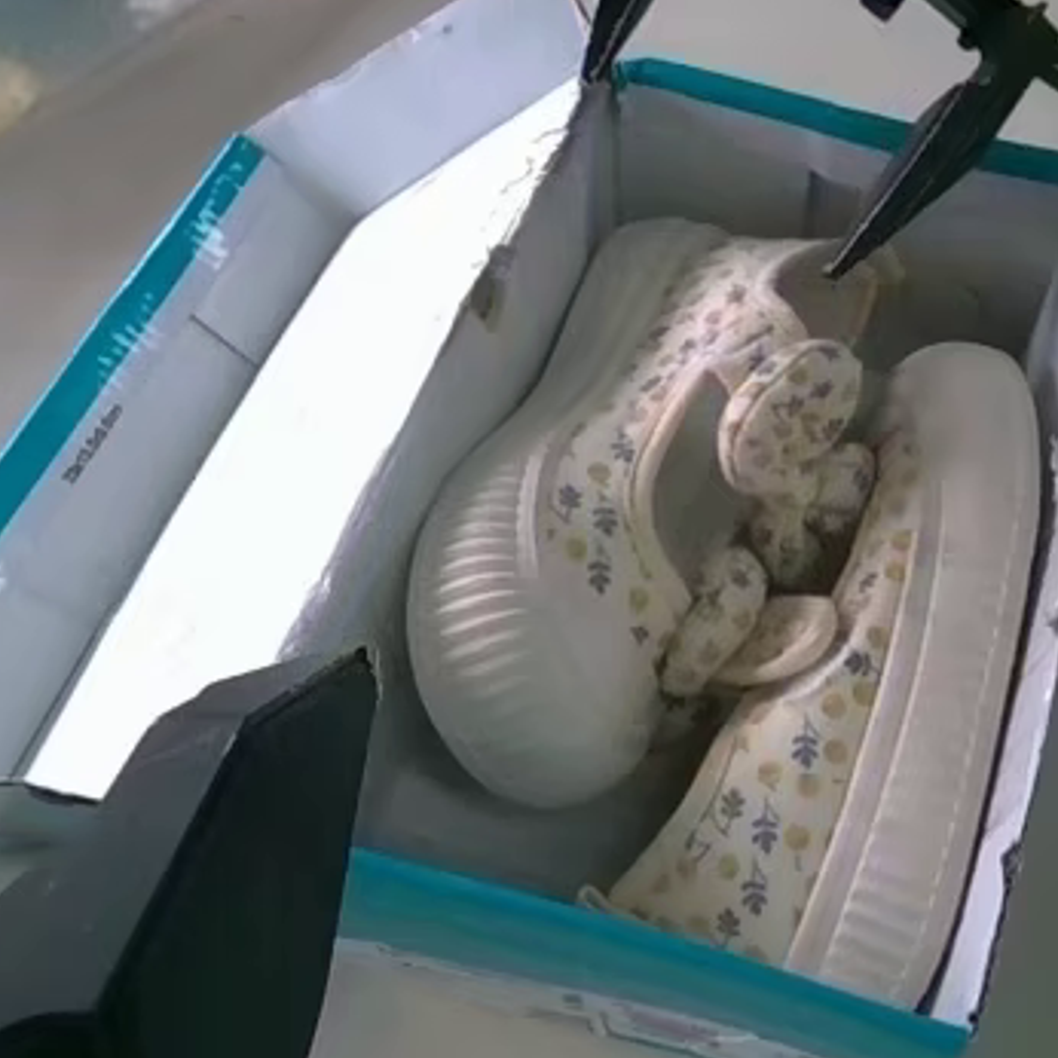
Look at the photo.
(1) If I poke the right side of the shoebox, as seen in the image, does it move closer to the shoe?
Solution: no
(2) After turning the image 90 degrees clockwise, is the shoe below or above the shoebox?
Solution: below
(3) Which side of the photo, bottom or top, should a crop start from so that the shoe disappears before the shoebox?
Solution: bottom
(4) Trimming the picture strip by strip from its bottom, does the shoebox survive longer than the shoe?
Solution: yes
